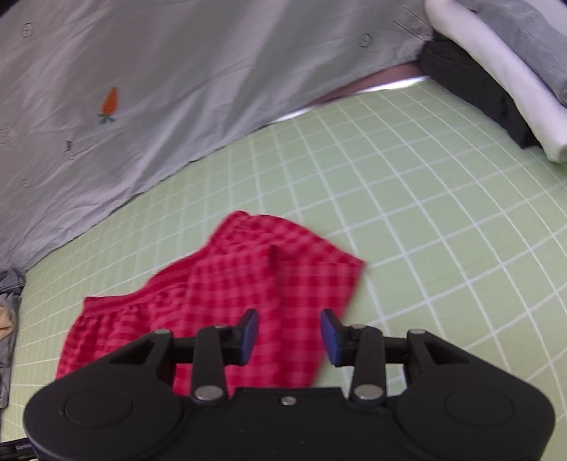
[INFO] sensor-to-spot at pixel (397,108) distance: 0.35 meters
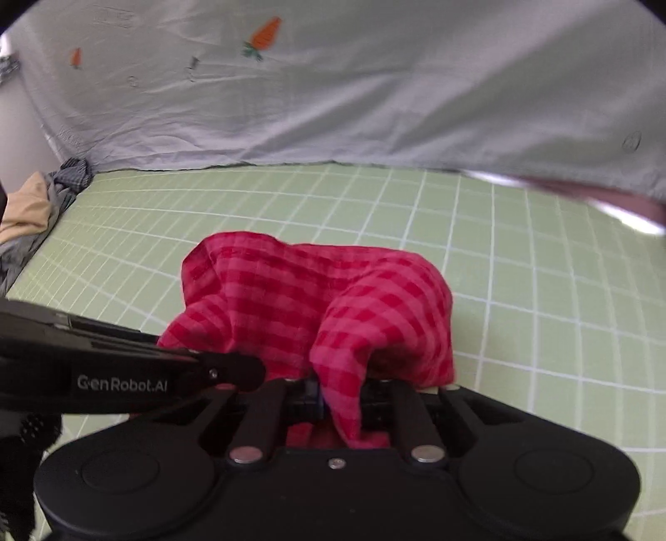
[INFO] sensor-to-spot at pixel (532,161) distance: 0.27 meters
